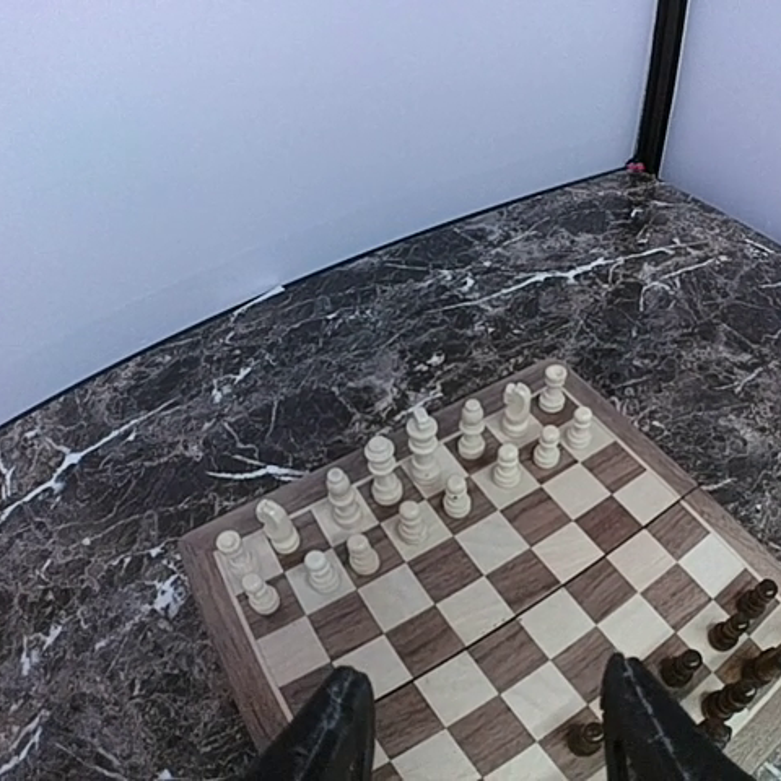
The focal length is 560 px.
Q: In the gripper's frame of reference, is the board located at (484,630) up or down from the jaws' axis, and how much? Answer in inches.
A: 5.1 down
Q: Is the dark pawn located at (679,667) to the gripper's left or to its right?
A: right
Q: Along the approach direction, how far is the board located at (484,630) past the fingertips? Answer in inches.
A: 5.1
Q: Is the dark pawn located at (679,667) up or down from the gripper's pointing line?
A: down
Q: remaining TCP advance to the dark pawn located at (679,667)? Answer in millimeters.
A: 96
